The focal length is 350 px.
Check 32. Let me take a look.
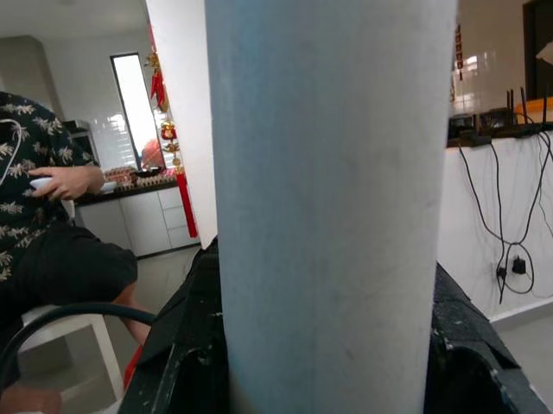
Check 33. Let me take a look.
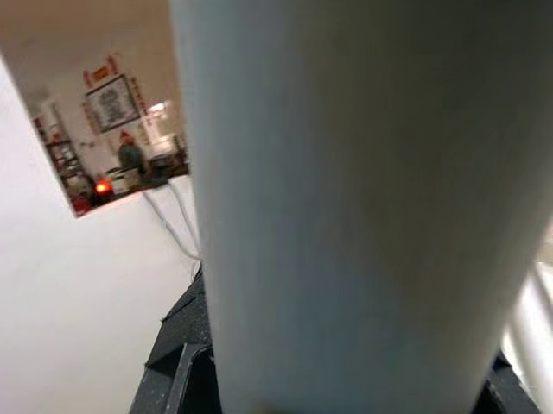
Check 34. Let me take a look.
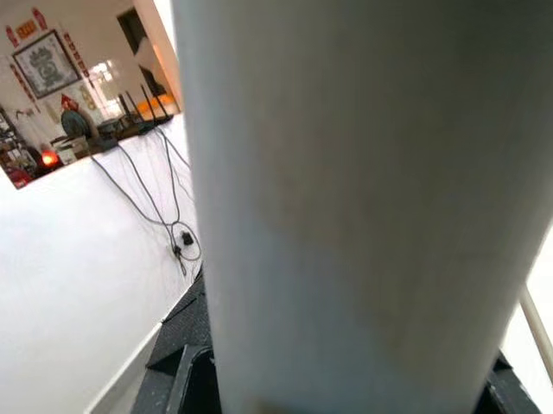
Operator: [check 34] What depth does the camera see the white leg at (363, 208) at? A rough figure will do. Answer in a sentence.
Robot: The white leg at (363, 208) lies at roughly 5 centimeters from the camera.
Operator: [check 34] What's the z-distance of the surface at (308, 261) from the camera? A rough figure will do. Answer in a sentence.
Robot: The surface at (308, 261) appears at a camera distance of 5 centimeters.
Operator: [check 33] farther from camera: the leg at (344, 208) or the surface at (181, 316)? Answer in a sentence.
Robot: Between the leg at (344, 208) and the surface at (181, 316), the more distant from the lens is the surface at (181, 316).
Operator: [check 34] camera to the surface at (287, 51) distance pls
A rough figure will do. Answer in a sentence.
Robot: The camera depth at the surface at (287, 51) is 4 centimeters.
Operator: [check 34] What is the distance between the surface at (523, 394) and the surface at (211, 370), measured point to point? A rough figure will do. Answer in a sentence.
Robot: distance from the surface at (523, 394) to the surface at (211, 370) is roughly 6 centimeters
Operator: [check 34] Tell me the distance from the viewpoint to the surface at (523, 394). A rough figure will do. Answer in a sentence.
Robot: The camera depth at the surface at (523, 394) is 6 centimeters.
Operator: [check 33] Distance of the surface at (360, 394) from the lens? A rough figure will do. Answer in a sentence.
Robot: Relative to the camera, the surface at (360, 394) sits at a depth of 6 centimeters.
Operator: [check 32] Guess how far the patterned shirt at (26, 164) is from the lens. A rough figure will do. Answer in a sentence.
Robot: Seen from the camera, the patterned shirt at (26, 164) lies at a depth of 107 centimeters.
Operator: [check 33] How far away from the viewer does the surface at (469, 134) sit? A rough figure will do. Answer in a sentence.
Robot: Looking through the camera, the surface at (469, 134) is about 4 centimeters away.
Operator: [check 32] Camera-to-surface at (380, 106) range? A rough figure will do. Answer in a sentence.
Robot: The surface at (380, 106) sits 5 centimeters from the camera.
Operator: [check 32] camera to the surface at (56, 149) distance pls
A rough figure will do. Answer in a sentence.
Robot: Measured from the camera, the surface at (56, 149) is 118 centimeters away.
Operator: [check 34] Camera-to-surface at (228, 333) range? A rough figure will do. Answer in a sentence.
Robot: From the lens, the surface at (228, 333) is about 6 centimeters away.
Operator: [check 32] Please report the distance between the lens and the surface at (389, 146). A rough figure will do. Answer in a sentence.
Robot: From where the picture was taken, the surface at (389, 146) is about 5 centimeters away.
